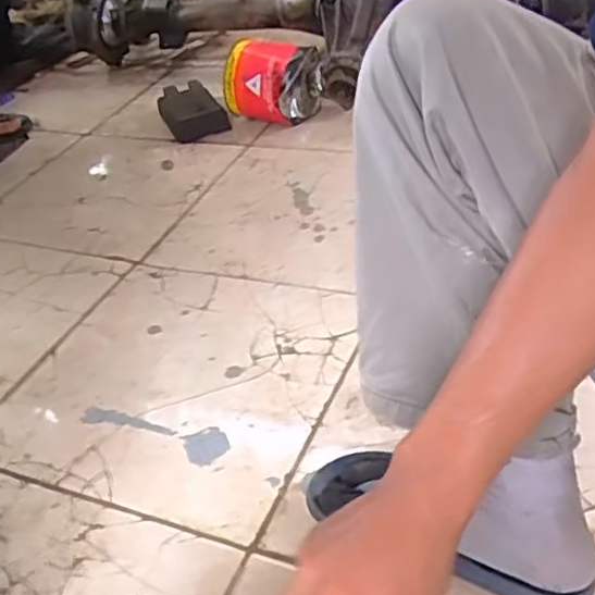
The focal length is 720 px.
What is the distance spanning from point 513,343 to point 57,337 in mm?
760

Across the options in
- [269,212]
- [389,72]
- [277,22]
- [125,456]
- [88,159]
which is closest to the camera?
[389,72]

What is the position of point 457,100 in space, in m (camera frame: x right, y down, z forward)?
(0.098, -0.121, 0.447)

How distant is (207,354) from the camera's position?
939mm

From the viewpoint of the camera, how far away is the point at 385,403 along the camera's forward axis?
1.881 feet

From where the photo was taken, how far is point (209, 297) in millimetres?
1039

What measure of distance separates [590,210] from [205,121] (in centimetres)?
116.3

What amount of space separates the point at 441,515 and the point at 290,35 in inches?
58.34

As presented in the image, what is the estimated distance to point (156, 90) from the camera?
1.726 meters

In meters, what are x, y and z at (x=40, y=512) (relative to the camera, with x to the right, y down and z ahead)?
(-0.275, 0.230, 0.766)

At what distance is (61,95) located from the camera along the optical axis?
1.785 m

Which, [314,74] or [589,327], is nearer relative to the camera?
[589,327]

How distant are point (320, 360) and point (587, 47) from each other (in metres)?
0.529

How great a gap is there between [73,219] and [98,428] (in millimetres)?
529

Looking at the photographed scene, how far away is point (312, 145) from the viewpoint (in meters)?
1.442

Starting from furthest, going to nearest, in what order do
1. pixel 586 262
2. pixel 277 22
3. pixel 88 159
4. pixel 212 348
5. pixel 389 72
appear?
pixel 277 22, pixel 88 159, pixel 212 348, pixel 389 72, pixel 586 262

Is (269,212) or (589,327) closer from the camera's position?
(589,327)

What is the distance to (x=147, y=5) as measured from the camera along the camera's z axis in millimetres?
1725

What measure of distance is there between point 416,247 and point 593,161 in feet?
0.516

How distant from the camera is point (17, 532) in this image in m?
0.749

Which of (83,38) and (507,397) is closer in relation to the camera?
(507,397)

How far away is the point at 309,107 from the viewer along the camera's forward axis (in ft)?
4.958

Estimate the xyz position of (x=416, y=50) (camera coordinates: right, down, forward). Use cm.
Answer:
(7.4, -15.5, 45.4)
